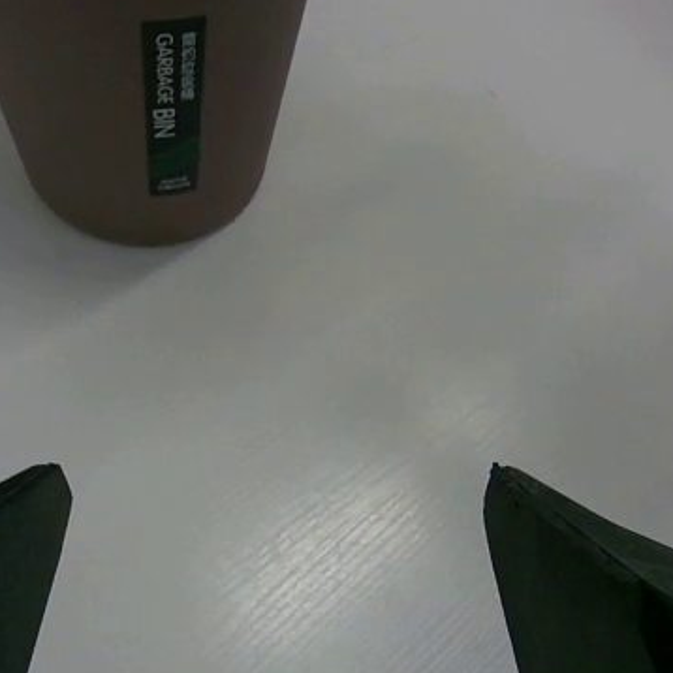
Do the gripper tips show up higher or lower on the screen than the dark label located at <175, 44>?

lower

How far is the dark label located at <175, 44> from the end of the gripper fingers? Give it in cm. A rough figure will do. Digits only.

24

